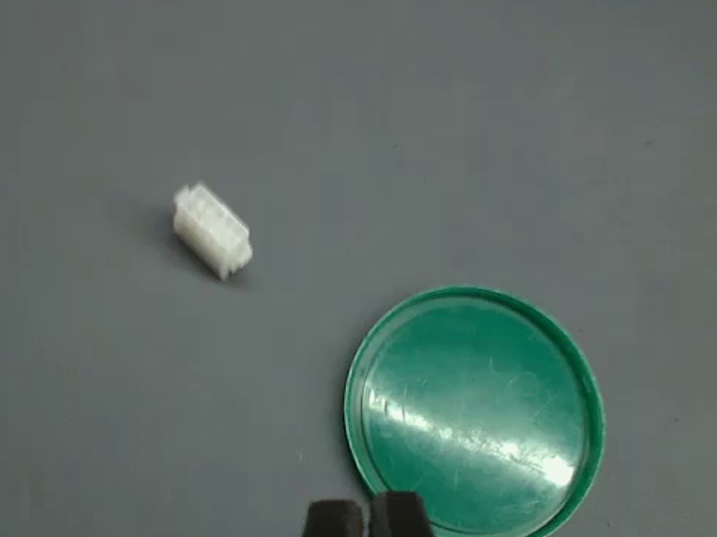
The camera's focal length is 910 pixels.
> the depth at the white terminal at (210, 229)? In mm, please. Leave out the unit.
282
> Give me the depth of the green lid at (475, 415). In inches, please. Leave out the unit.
11.6
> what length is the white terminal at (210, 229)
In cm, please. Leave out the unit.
3.1
